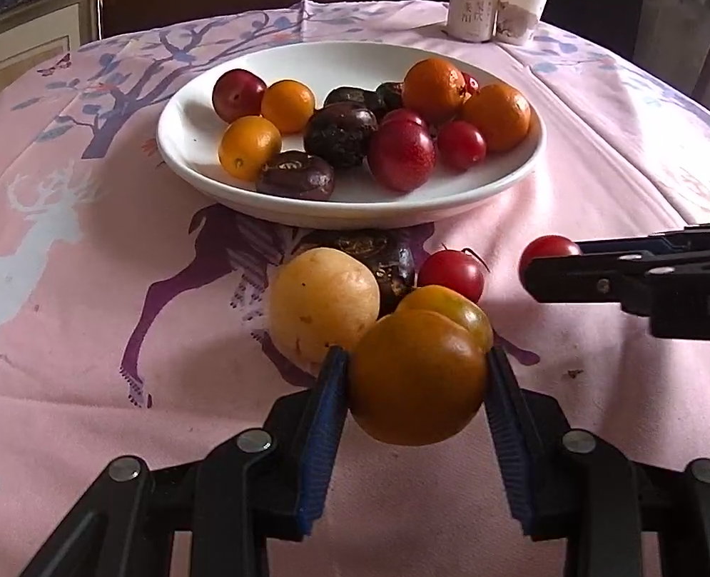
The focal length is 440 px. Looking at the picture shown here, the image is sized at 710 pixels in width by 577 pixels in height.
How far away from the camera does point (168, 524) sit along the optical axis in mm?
71

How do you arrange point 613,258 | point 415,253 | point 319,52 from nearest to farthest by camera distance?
point 613,258 < point 415,253 < point 319,52

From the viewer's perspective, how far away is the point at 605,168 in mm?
278

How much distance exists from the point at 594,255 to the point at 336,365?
0.101 meters

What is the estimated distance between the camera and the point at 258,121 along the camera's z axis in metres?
0.234

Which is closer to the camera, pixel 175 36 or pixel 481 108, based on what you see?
pixel 481 108

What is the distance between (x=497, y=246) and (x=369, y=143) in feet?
0.292

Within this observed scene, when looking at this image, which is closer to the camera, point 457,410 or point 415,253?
point 457,410

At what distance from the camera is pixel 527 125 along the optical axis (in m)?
0.250

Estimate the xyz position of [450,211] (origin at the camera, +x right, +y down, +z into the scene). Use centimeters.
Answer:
(4.5, -3.6, 20.1)

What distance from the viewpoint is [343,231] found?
0.672ft

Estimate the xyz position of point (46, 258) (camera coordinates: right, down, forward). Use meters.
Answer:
(-0.184, -0.013, 0.213)

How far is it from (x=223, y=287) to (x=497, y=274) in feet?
0.435

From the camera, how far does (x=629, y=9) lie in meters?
1.121

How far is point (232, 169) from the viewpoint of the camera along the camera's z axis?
22.9 centimetres

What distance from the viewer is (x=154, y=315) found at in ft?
0.624

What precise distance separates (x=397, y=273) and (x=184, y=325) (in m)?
0.098

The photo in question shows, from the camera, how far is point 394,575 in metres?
0.116

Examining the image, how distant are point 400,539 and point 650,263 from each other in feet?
0.386

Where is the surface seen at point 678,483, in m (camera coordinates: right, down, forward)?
(0.059, 0.040, 0.061)

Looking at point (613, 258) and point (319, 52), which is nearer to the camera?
point (613, 258)

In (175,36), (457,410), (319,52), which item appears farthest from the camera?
(175,36)

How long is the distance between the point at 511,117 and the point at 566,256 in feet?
0.436
